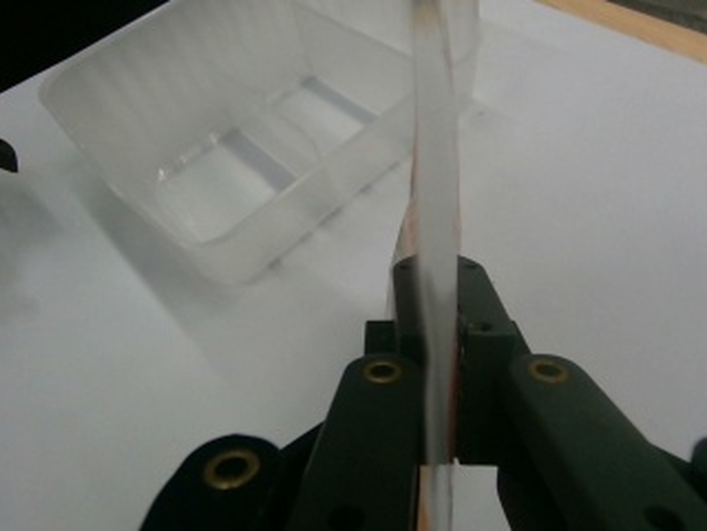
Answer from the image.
Input: Of the point at 681,173 and the point at 56,224, which has the smaller depth? Tell me briefly.
Output: The point at 681,173, I think.
Input: please estimate depth for the point at 290,233
In centimetres, please. Tell me briefly.
Output: Looks like 28.1 centimeters.
Input: what is distance of the point at 252,339 to the camera
In centimetres, please. Tell me briefly.
Output: The point at 252,339 sits about 26.8 centimeters away.
Input: Compare the depth of the point at 705,242 and the point at 7,388; which is closer to the camera? Tell me briefly.
Output: Should be the point at 705,242.
Input: Find the depth of the point at 206,388. In centimetres, please. Tell me briefly.
Output: About 25.9 centimeters from the camera.
Input: Please determine how far apart the point at 7,388 and the point at 56,224 are. In centimetres, please. Tell me briefly.
Output: It's about 11.8 centimeters.
